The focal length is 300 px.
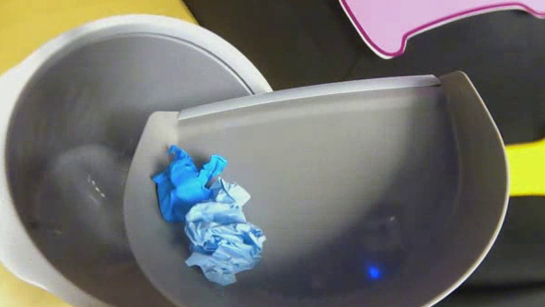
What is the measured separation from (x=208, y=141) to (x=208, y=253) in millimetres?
76

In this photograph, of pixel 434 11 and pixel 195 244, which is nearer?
pixel 195 244

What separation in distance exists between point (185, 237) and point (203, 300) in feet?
0.151

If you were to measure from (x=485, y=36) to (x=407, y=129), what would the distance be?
27.8cm

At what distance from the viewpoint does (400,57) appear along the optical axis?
0.367 metres

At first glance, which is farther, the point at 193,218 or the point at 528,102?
the point at 528,102

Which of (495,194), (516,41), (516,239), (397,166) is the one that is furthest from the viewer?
(516,239)

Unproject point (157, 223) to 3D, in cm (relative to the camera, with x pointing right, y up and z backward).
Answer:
(-6.3, -4.1, -14.9)

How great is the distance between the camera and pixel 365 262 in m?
0.139

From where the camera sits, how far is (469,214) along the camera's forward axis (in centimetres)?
12.2

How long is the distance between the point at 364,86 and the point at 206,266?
0.464 ft

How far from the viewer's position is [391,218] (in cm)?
14.5

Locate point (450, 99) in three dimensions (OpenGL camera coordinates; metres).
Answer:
(0.104, 0.040, -0.150)

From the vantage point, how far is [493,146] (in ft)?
0.390

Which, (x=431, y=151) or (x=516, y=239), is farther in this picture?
(x=516, y=239)

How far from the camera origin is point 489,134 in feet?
0.402

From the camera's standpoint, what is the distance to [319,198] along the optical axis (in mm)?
157

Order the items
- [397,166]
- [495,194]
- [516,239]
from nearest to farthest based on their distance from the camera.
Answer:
[495,194], [397,166], [516,239]

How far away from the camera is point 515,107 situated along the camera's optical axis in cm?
29.9

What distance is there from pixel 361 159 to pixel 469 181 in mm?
63

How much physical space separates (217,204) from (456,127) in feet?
0.469

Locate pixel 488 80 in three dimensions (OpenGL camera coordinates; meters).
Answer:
(0.281, 0.121, -0.307)

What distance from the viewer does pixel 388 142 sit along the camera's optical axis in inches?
6.04
